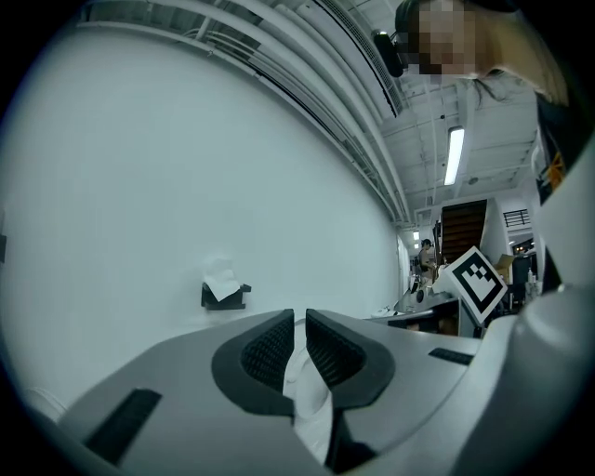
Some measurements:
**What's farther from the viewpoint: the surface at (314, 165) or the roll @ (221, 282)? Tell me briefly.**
The surface at (314, 165) is the more distant one.

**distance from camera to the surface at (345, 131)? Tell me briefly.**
Roughly 1281 mm.

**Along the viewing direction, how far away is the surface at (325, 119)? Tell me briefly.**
1176 mm, roughly.

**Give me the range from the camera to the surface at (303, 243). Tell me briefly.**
908 mm.

